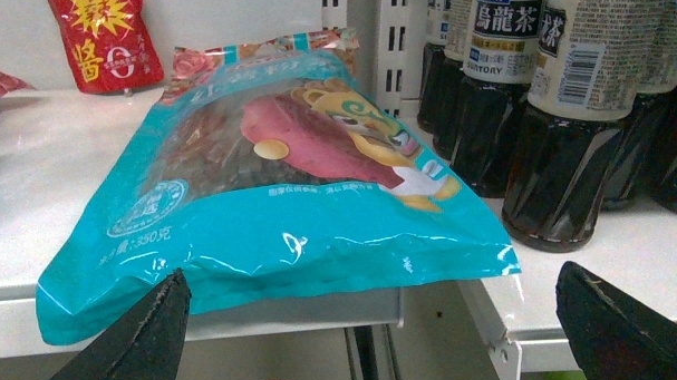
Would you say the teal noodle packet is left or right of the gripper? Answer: For the teal noodle packet, it's left.
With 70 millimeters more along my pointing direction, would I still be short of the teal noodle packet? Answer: yep
